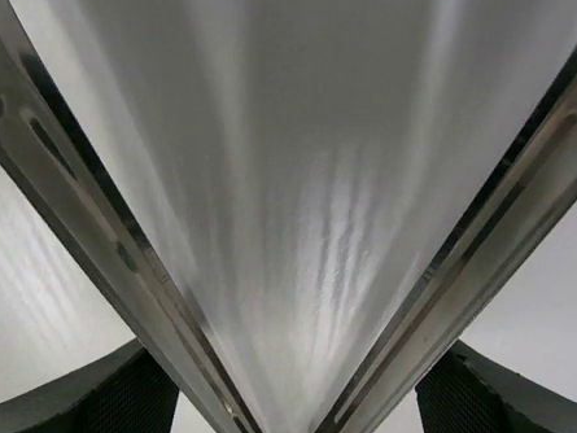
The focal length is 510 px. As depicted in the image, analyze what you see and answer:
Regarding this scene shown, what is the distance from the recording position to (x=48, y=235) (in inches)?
4.79

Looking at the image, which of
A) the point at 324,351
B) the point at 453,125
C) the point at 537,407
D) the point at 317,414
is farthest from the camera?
the point at 317,414

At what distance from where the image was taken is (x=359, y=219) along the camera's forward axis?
0.378ft

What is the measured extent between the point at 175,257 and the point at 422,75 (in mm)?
71

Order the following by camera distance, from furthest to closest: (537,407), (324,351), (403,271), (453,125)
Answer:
(324,351)
(403,271)
(453,125)
(537,407)

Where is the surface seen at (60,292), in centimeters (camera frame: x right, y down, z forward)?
(-6.1, 2.1, 13.7)

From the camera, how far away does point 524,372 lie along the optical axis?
16.2 centimetres

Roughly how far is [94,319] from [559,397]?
120 mm

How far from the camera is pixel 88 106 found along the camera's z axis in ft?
0.322

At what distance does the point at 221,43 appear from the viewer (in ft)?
0.291

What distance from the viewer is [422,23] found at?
0.085 metres

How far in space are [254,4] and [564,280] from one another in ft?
0.339

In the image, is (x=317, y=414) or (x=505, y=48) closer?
(x=505, y=48)

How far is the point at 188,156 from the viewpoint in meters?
0.105

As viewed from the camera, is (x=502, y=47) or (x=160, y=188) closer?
(x=502, y=47)

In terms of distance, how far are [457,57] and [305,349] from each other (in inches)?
3.71

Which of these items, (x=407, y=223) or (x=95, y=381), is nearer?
(x=95, y=381)

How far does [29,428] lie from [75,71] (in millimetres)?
60

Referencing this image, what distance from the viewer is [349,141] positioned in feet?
0.333

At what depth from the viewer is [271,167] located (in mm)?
106

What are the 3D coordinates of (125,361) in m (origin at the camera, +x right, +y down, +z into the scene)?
(-0.033, 0.029, 0.101)

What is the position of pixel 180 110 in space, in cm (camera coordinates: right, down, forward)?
(-2.0, -2.0, 9.8)

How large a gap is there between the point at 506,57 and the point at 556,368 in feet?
0.382
